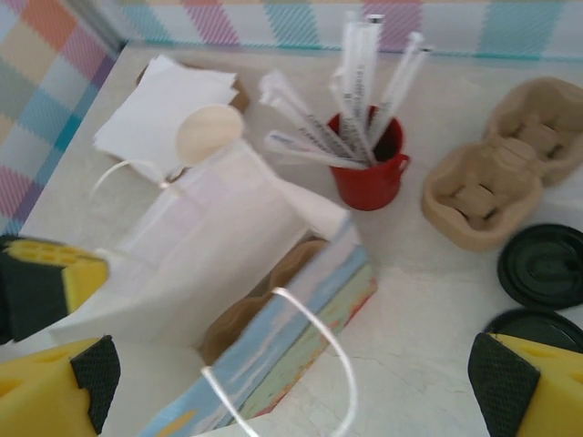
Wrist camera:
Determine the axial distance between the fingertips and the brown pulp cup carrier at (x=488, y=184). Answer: 329 mm
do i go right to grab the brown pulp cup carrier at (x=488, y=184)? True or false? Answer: true
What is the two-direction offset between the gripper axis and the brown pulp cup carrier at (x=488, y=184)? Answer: 235 mm to the right, 76 mm down
